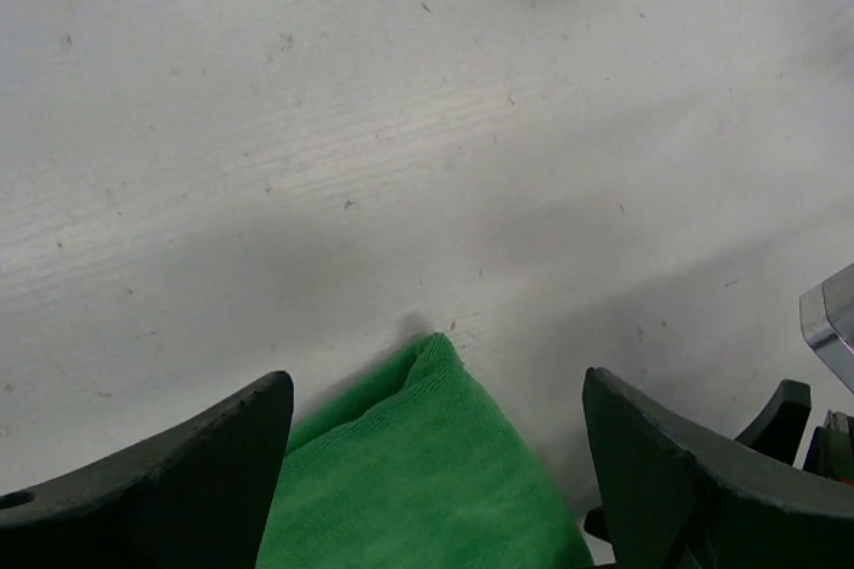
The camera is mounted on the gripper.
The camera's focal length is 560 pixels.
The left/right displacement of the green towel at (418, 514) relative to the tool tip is 1.4 cm to the left.
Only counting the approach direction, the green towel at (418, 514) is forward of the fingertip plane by 0.6 cm.
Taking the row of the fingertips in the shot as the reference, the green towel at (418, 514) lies below it.
